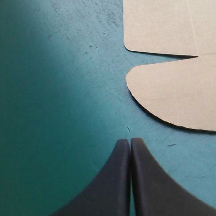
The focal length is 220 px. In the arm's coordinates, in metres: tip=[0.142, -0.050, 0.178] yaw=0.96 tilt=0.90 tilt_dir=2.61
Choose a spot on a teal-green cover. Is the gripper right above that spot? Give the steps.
Teal-green cover: at (39, 112)
Going straight down, the gripper lands at: (143, 189)
Offset right in the picture ≈ -0.131 m
Offset up in the picture ≈ 0.100 m
Picture right, in the arm's axes = (cos(yaw), sin(yaw)) = (cos(0.96), sin(0.96)) = (0.574, 0.819)
Picture up, in the arm's axes = (-sin(yaw), cos(yaw)) = (-0.819, 0.574)
Move = offset right * picture right + offset up * picture up = -0.131 * (0.574, 0.819) + 0.100 * (-0.819, 0.574) = (-0.157, -0.050) m
Target = tip + move = (0.142, -0.050) + (-0.157, -0.050) = (-0.015, -0.100) m
Distance to move = sqrt((-0.157)^2 + (-0.050)^2) = 0.165 m
Lined up (within 0.02 m)? 0.165 >= 0.02, so no
